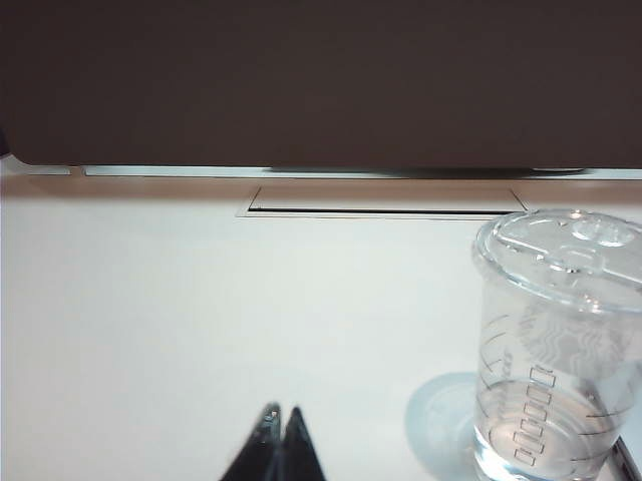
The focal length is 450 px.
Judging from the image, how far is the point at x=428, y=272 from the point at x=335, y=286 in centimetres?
Approx. 10.3 cm.
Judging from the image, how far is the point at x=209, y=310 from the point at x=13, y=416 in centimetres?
Approx. 16.3 cm.
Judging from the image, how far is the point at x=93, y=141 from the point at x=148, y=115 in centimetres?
Approx. 10.6 cm.
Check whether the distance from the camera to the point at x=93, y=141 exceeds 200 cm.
No.
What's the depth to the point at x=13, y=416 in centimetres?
Approx. 31.4 cm.
